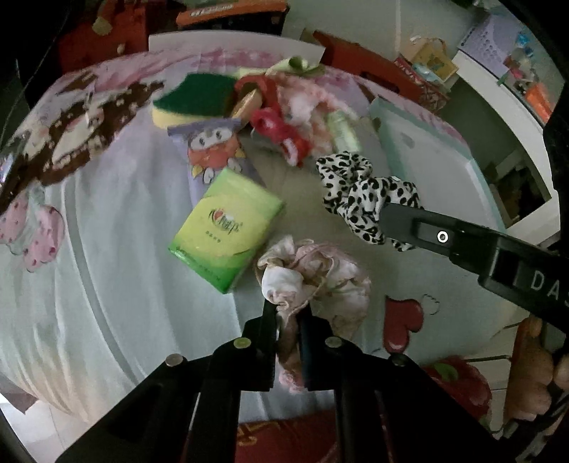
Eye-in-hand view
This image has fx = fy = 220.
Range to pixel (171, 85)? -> About 207 mm.
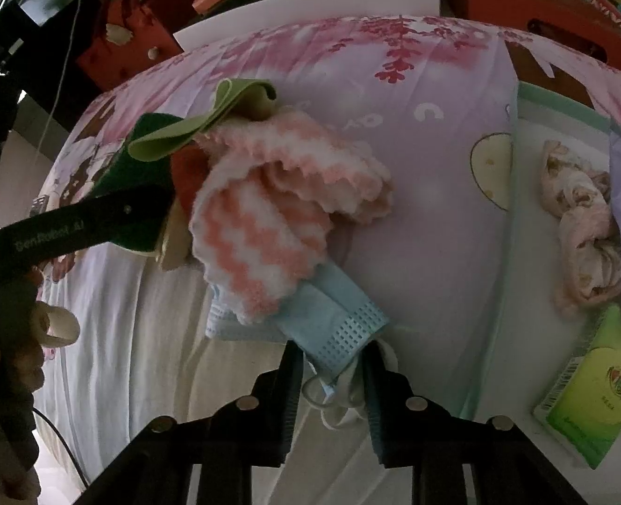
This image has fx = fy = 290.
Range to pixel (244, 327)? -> About 108 mm.
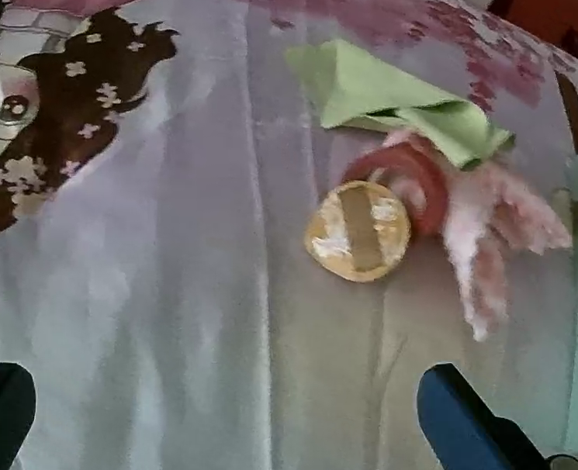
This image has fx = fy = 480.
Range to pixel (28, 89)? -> About 238 mm.
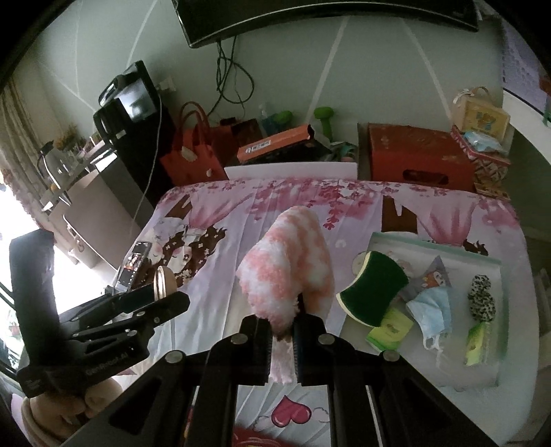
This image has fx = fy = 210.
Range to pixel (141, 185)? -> About 676 mm.
